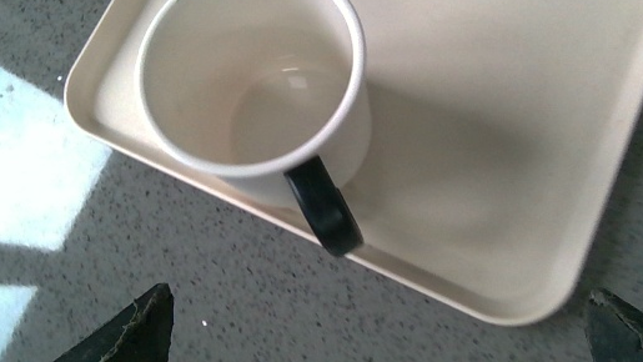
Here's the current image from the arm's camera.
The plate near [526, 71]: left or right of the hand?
Right.
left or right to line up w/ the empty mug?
Left.
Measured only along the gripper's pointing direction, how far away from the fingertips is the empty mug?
19.8 centimetres.
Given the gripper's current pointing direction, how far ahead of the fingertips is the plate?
19.3 centimetres.
